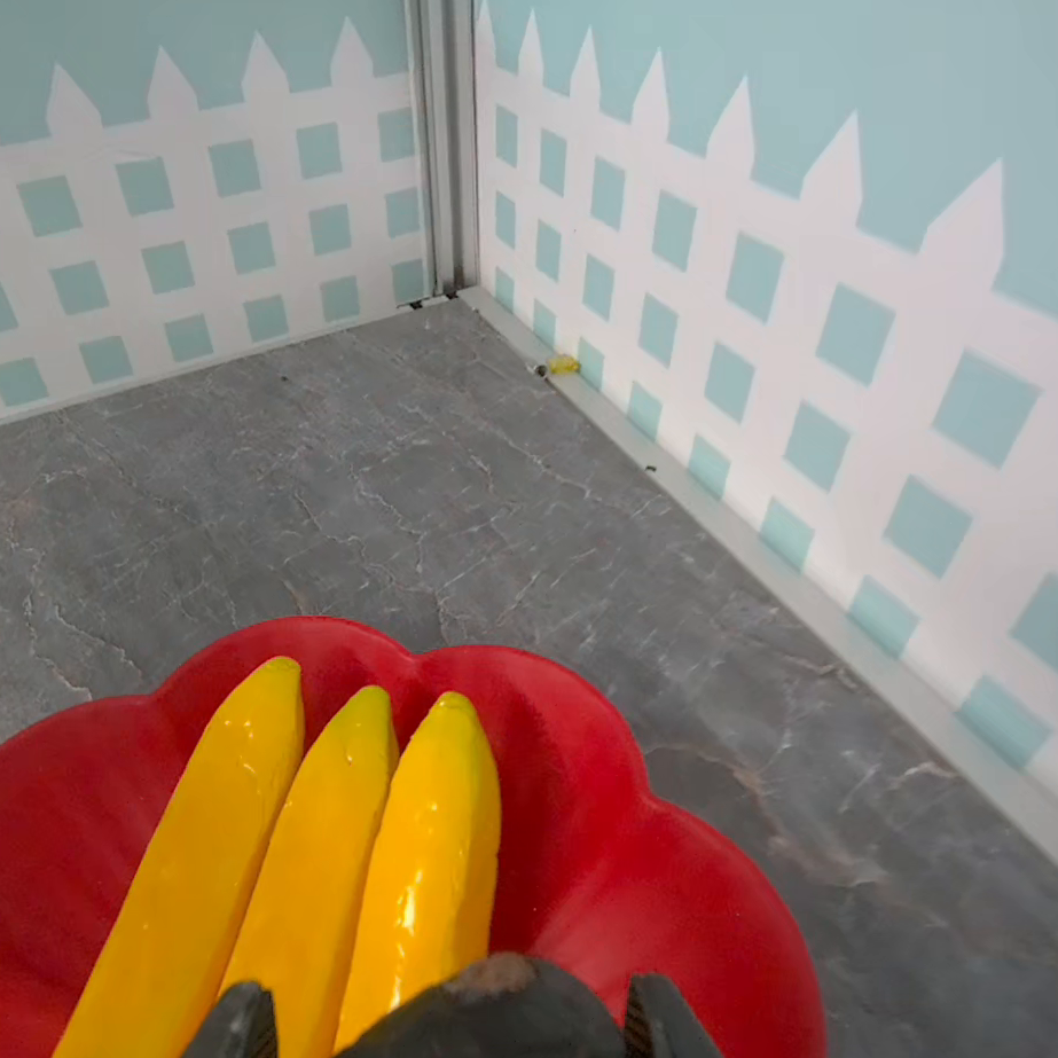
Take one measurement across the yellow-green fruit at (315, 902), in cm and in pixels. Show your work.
Actual size ≈ 2.9 cm
Edge pixels: (255, 889), (357, 912)
Size in pixels = √((357 - 255)² + (912 - 889)²) = 105 px
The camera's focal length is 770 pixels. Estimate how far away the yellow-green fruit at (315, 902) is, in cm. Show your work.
Depth = focal length × actual size / size in pixels = 770 × 2.9 / 105 = 21.3 cm
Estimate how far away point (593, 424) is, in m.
0.45
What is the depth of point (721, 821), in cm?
26.7
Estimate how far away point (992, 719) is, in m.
0.30
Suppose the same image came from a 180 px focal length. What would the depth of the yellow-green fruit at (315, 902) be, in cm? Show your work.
Depth = focal length × actual size / size in pixels = 180 × 2.9 / 105 = 5.0 cm
